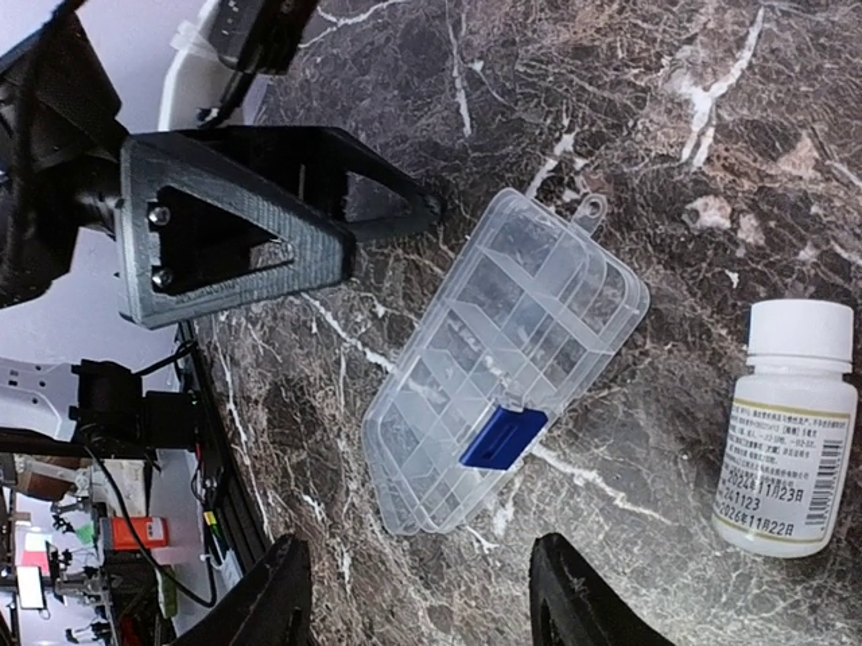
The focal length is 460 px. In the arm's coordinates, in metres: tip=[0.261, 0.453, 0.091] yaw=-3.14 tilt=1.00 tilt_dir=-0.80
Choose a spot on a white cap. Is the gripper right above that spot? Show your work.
White cap: at (802, 331)
Where the gripper would land: (586, 503)
Offset right in the image ≈ 0.076 m
Offset up in the image ≈ 0.046 m
Image right, in the arm's axes = (cos(yaw), sin(yaw)) = (cos(-3.14), sin(-3.14)) = (-1.000, -0.002)
Image up, in the arm's axes = (-sin(yaw), cos(yaw)) = (0.002, -1.000)
Move = offset right · image right + offset up · image up = 0.076 · (-1.000, -0.002) + 0.046 · (0.002, -1.000) = (-0.076, -0.046) m
Target = tip + move = (0.261, 0.453) + (-0.076, -0.046) = (0.185, 0.407) m
Length of the move = √((-0.076)² + (-0.046)²) = 0.089 m
Lined up (within 0.02 m)? 0.089 ≥ 0.02, so no
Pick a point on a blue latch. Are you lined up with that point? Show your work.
Blue latch: at (503, 438)
Where the gripper would land: (586, 503)
Offset right in the image ≈ -0.012 m
Offset up in the image ≈ 0.025 m
Image right, in the arm's axes = (cos(yaw), sin(yaw)) = (cos(-3.14), sin(-3.14)) = (-1.000, -0.002)
Image up, in the arm's axes = (-sin(yaw), cos(yaw)) = (0.002, -1.000)
Move = offset right · image right + offset up · image up = -0.012 · (-1.000, -0.002) + 0.025 · (0.002, -1.000) = (0.012, -0.025) m
Target = tip + move = (0.261, 0.453) + (0.012, -0.025) = (0.273, 0.428) m
Length of the move = √(0.012² + (-0.025)²) = 0.028 m
Lined up (within 0.02 m)? 0.028 ≥ 0.02, so no
